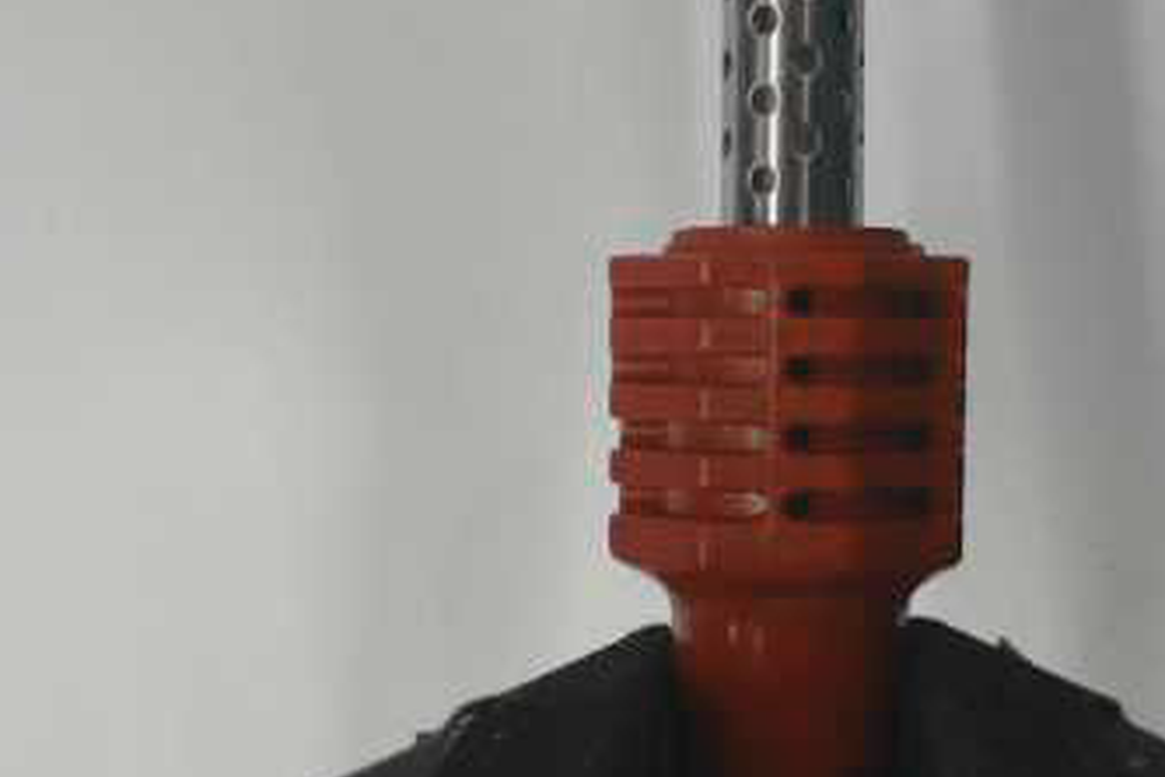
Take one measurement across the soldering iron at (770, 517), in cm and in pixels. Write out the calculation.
True span ≈ 2.4 cm
Edges: (610, 517), (960, 517)
Span in the image = 960 − 610 = 350 px
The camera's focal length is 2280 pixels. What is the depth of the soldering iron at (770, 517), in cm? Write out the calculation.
Distance from the camera = focal length × true span ÷ span in the image = 2280 × 2.4 ÷ 350 = 15.6 cm
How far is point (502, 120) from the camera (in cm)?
20.0
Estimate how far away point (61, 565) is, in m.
0.207
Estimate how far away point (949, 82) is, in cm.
20.4
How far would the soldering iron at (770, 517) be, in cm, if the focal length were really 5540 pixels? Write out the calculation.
Distance from the camera = focal length × true span ÷ span in the image = 5540 × 2.4 ÷ 350 = 38.0 cm
